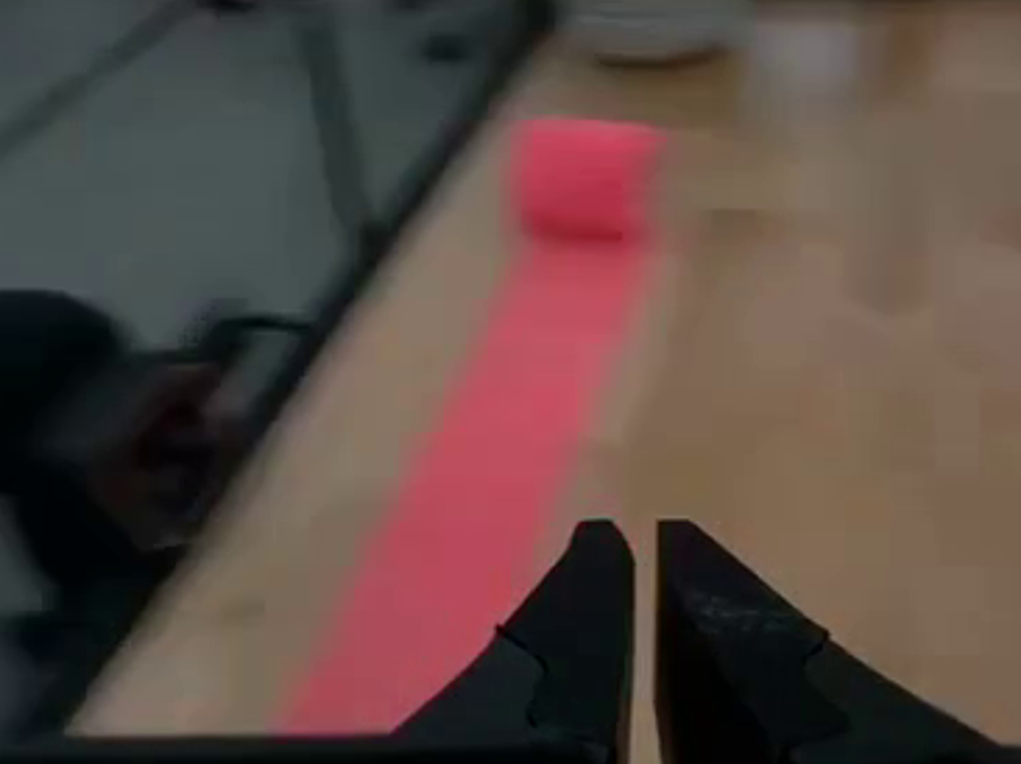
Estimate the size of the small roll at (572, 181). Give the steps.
Physical size ~ 5.3 cm
Endpoints: (511, 181), (648, 181)
Apparent size = 648 - 511 = 137 px
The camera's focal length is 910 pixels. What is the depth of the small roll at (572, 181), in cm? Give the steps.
Distance from the camera = focal length * physical size / apparent size = 910 * 5.3 / 137 = 35.2 cm
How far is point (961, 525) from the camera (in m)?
0.248
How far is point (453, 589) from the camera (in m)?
0.254
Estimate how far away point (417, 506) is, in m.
0.278
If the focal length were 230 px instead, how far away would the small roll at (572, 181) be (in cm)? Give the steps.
Distance from the camera = focal length * physical size / apparent size = 230 * 5.3 / 137 = 8.9 cm
